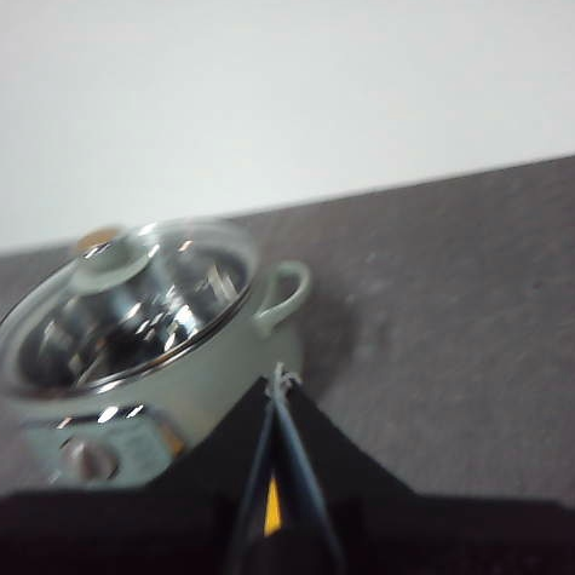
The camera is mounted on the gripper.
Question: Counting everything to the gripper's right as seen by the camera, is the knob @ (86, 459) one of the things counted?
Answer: no

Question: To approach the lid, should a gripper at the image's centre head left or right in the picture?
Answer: left

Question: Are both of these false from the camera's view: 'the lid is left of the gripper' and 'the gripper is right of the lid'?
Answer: no

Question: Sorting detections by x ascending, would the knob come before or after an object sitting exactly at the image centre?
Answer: before

